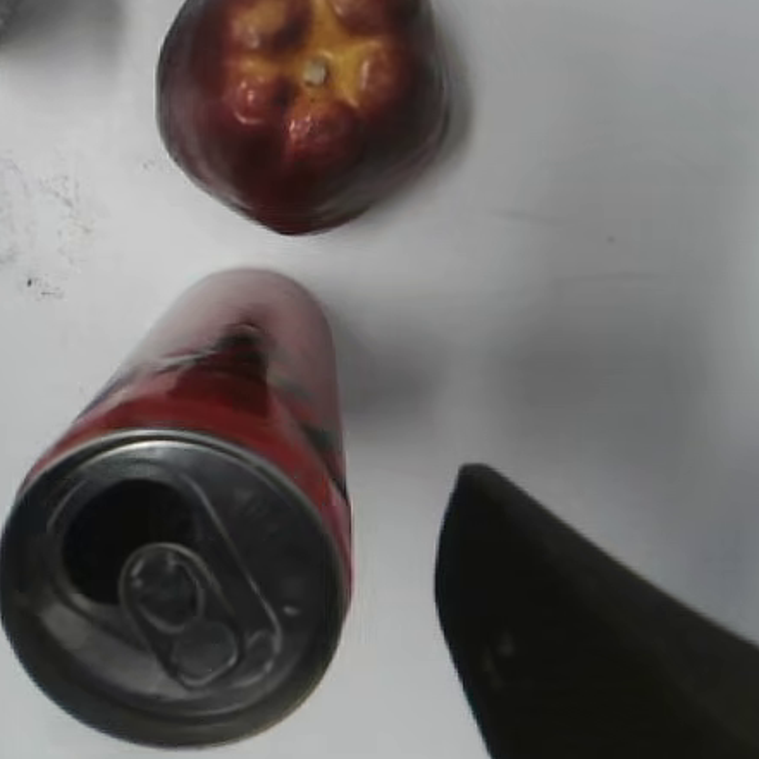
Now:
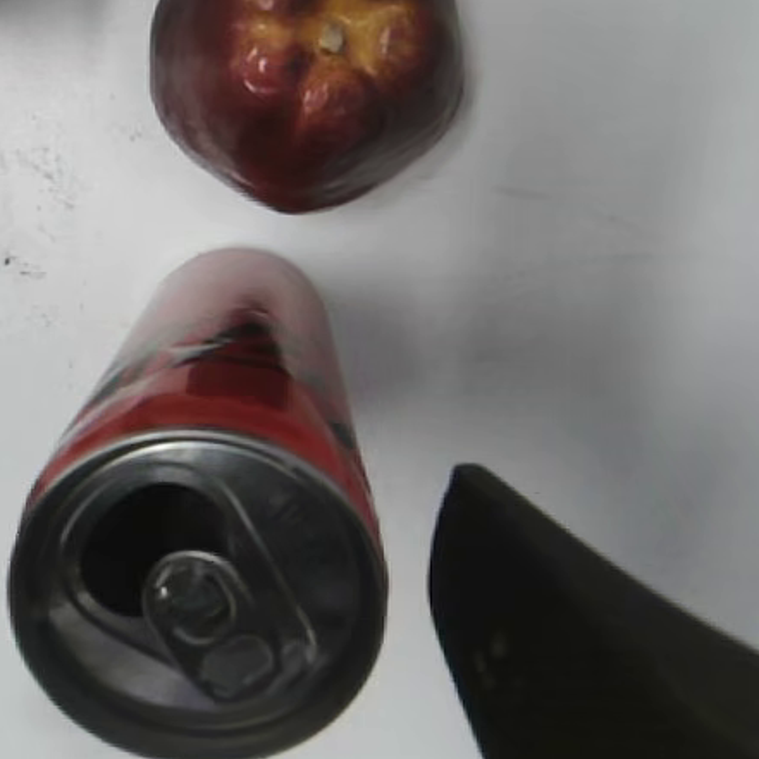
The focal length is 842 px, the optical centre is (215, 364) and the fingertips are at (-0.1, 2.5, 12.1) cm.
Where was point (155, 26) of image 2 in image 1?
[160, 65]
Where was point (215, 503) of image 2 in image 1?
[186, 499]
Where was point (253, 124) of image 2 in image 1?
[244, 152]
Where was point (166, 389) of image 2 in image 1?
[146, 393]
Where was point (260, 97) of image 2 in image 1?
[249, 127]
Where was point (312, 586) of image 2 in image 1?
[276, 578]
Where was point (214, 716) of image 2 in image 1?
[188, 703]
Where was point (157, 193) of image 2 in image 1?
[170, 218]
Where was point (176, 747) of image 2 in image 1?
[151, 731]
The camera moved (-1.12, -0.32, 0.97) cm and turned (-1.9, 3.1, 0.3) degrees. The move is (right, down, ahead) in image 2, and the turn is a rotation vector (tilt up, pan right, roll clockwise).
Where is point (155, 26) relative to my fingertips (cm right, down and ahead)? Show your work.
Match in image 1: (160, 65)
Lens distortion: small
With the camera's turn undone = (160, 65) rotated by (1.9, -3.1, -0.3) degrees = (111, 32)
Parallax in x = 111 - 155 = -44 px
Pixels from centre = 111 - 215 = -104 px
Depth = (focal length × move right - pixels from centre × move ahead) / parallax = (842 × (-1.12) - (-104) × 0.97) / (-44) = (-943.04 - (-100.88)) / (-44) = -842.16 / (-44) = 19.1 cm
Right of the camera = (x - centre x) × depth / focal length = (155 - 215) × 19.1 / 842 = -1.4 cm
Down from the camera = (y - centre y) × depth / focal length = (26 - 364) × 19.1 / 842 = -7.7 cm
From the fingertips = (right, down, depth) - fingertips = (-1.4, -7.7, 19.1) - (-0.1, 2.5, 12.1) = (-1.3, -10.2, 7.0) cm
Between the fingers? no
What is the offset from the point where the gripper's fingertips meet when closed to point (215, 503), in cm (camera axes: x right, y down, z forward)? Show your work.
Match in image 1: (186, 499)
Lens distortion: small
With the camera's turn undone = (186, 499) rotated by (1.9, -3.1, -0.3) degrees = (141, 471)
Parallax in x = 141 - 215 = -74 px
Pixels from centre = 141 - 215 = -74 px
Depth = (focal length × move right - pixels from centre × move ahead) / parallax = (842 × (-1.12) - (-74) × 0.97) / (-74) = (-943.04 - (-71.78)) / (-74) = -871.26 / (-74) = 11.8 cm
Right of the camera = (x - centre x) × depth / focal length = (215 - 215) × 11.8 / 842 = 0.0 cm
Down from the camera = (y - centre y) × depth / focal length = (503 - 364) × 11.8 / 842 = 1.9 cm
From the fingertips = (right, down, depth) - fingertips = (0.0, 1.9, 11.8) - (-0.1, 2.5, 12.1) = (0.1, -0.6, -0.3) cm
Between the fingers? yes
